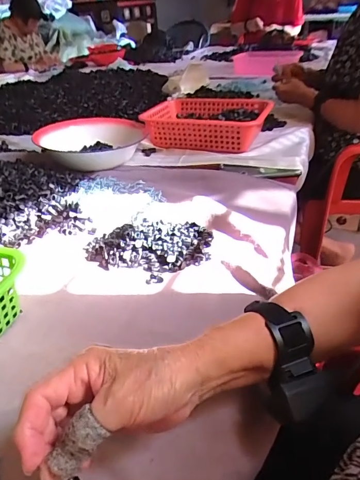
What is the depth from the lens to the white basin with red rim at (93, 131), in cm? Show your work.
Edges: (31, 137), (145, 137)
Actual size across the view ≈ 26.5 cm
Size in pixels = 145 − 31 = 114 px
Focal length ≈ 370 px
Depth = focal length × actual size / size in pixels = 370 × 26.5 / 114 = 86.0 cm
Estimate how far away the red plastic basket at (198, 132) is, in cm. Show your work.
Edges: (138, 118), (265, 120)
Actual size across the view ≈ 33.0 cm
Size in pixels = √((265 − 138)² + (120 − 118)²) = 127 px
Depth = focal length × actual size / size in pixels = 370 × 33.0 / 127 = 96.1 cm
